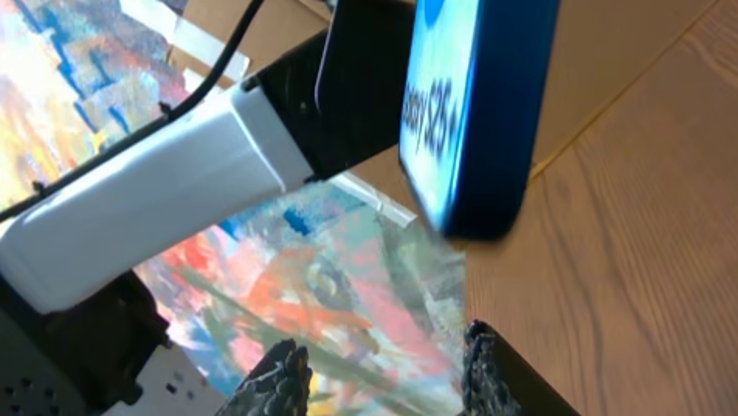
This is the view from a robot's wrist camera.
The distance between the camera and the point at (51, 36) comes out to 85 centimeters.
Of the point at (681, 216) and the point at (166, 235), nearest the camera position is the point at (166, 235).
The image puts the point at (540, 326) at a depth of 58 centimeters.
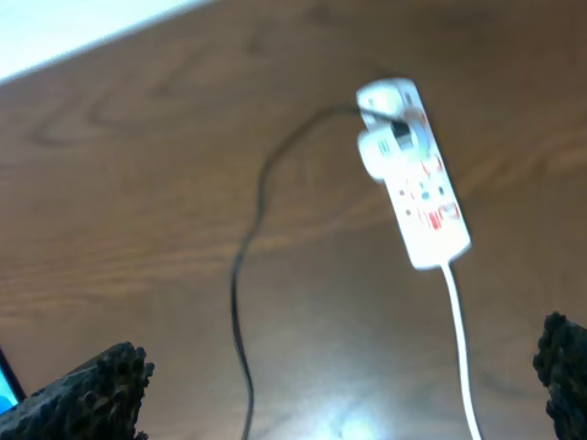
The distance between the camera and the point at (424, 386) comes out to 41 centimeters.
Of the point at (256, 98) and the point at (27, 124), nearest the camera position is the point at (256, 98).
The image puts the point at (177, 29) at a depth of 54 centimeters.
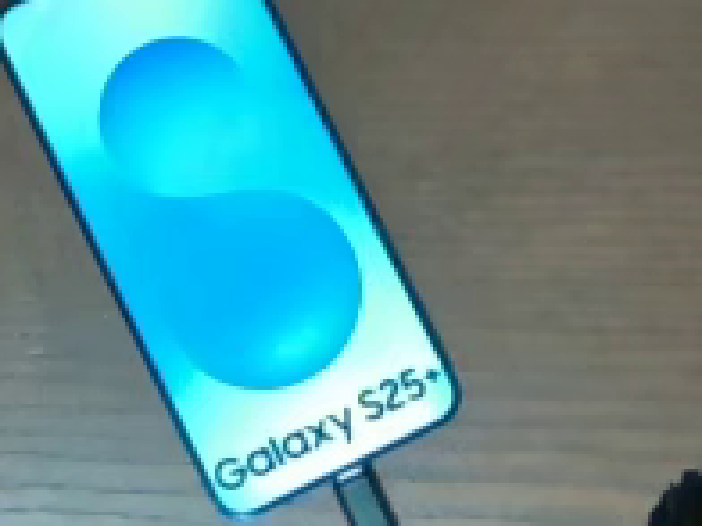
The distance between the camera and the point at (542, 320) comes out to 35 centimeters.
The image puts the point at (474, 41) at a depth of 34 centimeters.
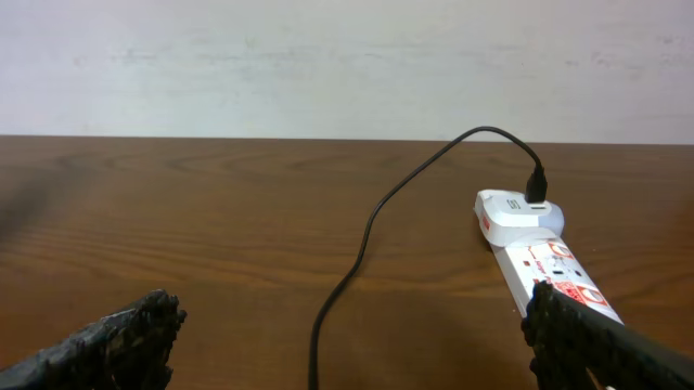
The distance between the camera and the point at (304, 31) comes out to 54 centimeters.
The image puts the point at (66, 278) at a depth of 34 centimeters.
